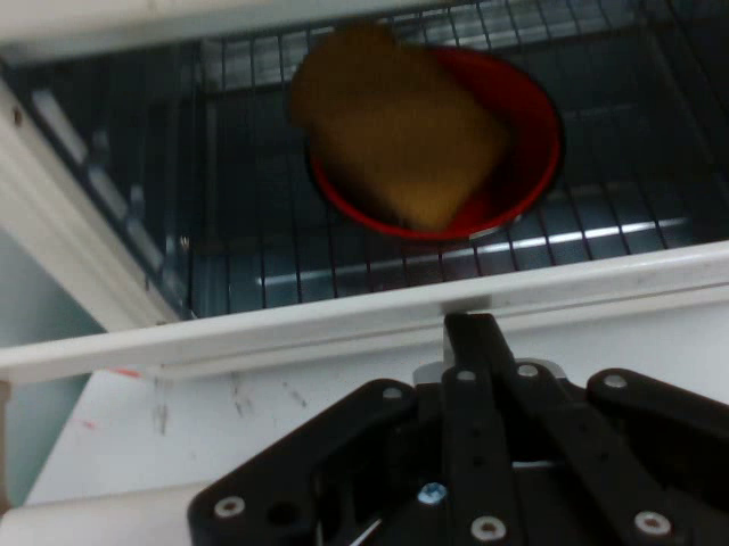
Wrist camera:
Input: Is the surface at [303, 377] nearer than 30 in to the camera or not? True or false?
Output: True.
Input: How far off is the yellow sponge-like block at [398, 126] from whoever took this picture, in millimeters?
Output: 415 mm.
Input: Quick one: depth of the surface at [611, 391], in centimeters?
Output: 14.0 cm.
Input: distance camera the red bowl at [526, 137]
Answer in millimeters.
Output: 419 mm.
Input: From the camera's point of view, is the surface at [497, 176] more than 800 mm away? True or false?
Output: False.
